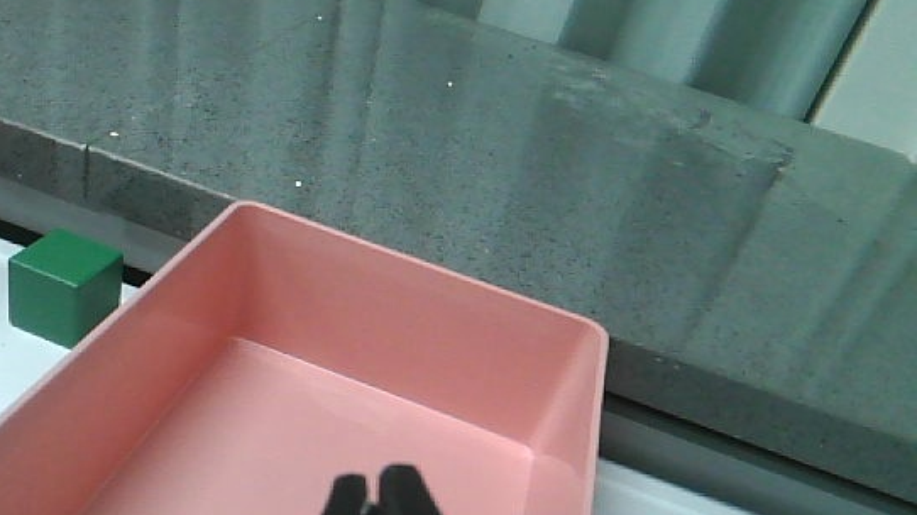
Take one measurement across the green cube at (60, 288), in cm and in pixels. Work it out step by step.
True span ≈ 6.6 cm
Edge pixels: (43, 336), (79, 237)
Apparent span = √((79 − 43)² + (336 − 237)²) = 105 px
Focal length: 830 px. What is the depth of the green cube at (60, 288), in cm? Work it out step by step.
Depth = focal length × true span ÷ apparent span = 830 × 6.6 ÷ 105 = 52.2 cm
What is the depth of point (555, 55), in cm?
101.9
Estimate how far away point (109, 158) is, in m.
0.539
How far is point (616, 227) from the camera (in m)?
0.640
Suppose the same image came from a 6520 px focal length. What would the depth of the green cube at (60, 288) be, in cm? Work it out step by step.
Depth = focal length × true span ÷ apparent span = 6520 × 6.6 ÷ 105 = 409.8 cm
